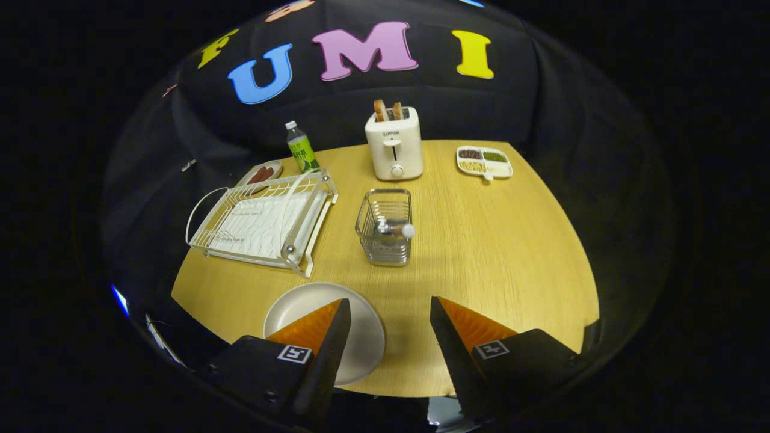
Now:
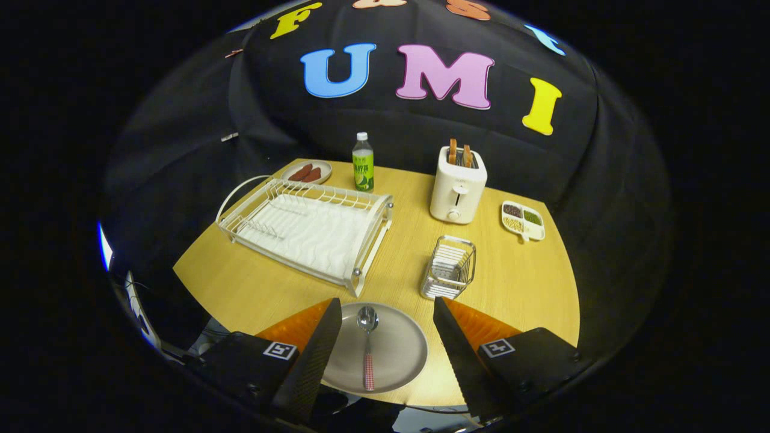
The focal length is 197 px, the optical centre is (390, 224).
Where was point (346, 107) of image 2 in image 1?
[281, 105]
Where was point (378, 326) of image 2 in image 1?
hidden
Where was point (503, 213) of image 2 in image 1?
[459, 158]
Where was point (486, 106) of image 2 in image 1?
[413, 65]
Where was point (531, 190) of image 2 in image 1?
[492, 134]
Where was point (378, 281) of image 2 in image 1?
[327, 256]
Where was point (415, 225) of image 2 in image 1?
[362, 193]
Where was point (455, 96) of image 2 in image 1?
[379, 64]
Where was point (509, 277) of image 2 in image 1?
[478, 224]
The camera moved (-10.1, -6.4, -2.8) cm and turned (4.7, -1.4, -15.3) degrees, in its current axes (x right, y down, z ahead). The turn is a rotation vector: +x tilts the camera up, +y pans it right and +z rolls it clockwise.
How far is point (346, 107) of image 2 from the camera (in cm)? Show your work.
In image 1: (281, 105)
Lens distortion: too large to triangulate
Depth by eye ~ 63.5 cm
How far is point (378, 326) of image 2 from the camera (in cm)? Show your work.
In image 1: hidden, so can't triangulate
Depth by eye ~ 29.2 cm
